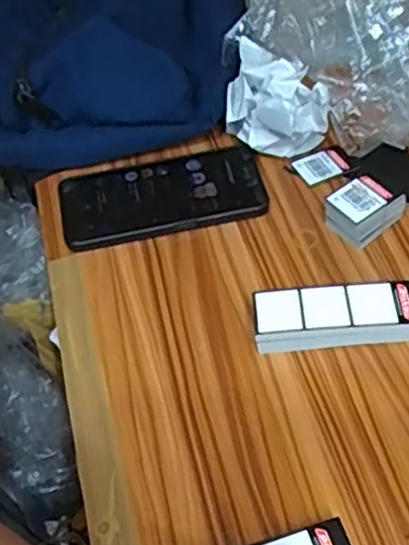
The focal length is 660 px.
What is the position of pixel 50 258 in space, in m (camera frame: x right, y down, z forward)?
(-0.128, -0.009, 0.554)

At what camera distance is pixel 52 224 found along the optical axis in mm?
565

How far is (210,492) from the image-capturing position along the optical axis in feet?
1.361

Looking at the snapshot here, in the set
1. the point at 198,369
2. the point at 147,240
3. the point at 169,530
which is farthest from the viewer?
the point at 147,240

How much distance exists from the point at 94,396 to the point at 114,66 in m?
0.287

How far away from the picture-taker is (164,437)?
0.441 metres

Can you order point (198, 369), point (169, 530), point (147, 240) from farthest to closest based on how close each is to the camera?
point (147, 240) → point (198, 369) → point (169, 530)

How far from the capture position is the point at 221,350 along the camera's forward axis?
0.487 metres

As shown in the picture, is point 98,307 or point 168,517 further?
point 98,307

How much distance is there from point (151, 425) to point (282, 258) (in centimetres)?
17.8

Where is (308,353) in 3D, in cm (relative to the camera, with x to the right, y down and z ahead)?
(7.6, 6.1, 47.6)

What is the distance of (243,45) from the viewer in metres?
0.581

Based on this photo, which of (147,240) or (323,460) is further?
(147,240)

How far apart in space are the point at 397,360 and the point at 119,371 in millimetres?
202

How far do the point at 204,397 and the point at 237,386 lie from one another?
25 millimetres

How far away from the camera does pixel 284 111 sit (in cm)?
53.6

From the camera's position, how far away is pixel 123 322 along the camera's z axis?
50.5cm

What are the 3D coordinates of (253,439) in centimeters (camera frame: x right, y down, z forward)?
(3.3, 11.5, 43.8)

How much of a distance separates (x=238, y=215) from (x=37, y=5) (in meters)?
0.327

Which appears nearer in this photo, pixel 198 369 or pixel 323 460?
pixel 323 460

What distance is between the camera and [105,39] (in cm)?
58.3

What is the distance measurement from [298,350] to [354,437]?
0.244 feet

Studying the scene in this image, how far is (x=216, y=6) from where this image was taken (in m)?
0.695
